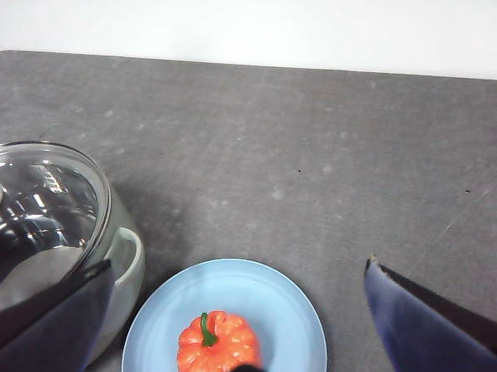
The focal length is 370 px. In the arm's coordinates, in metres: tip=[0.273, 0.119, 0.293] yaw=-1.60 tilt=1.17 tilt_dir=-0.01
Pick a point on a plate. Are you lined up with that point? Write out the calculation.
Plate: pixel (291, 323)
Going straight down, the gripper lands: below the picture
Error right in the picture ≈ 0.045 m
Error up in the picture ≈ 0.112 m
Picture right, in the arm's axes = (cos(yaw), sin(yaw)) = (cos(-1.60), sin(-1.60)) = (-0.029, -1.000)
Picture up, in the arm's axes = (-sin(yaw), cos(yaw)) = (1.000, -0.029)
Move = error right × picture right + error up × picture up = 0.045 × (-0.029, -1.000) + 0.112 × (1.000, -0.029) = (0.111, -0.048) m
New position = tip + move = (0.273, 0.119) + (0.111, -0.048) = (0.384, 0.071) m
Distance to move = √(0.111² + (-0.048)²) = 0.121 m
Lined up (within 0.02 m)? 0.121 ≥ 0.02, so no
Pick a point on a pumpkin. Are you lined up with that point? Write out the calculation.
Pumpkin: pixel (217, 351)
Going straight down, the gripper lands: below the picture
Error right in the picture ≈ -0.029 m
Error up in the picture ≈ 0.064 m
Picture right, in the arm's axes = (cos(yaw), sin(yaw)) = (cos(-1.60), sin(-1.60)) = (-0.029, -1.000)
Picture up, in the arm's axes = (-sin(yaw), cos(yaw)) = (1.000, -0.029)
Move = error right × picture right + error up × picture up = -0.029 × (-0.029, -1.000) + 0.064 × (1.000, -0.029) = (0.065, 0.027) m
New position = tip + move = (0.273, 0.119) + (0.065, 0.027) = (0.338, 0.146) m
Distance to move = √(0.065² + 0.027²) = 0.070 m
Lined up (within 0.02 m)? 0.070 ≥ 0.02, so no
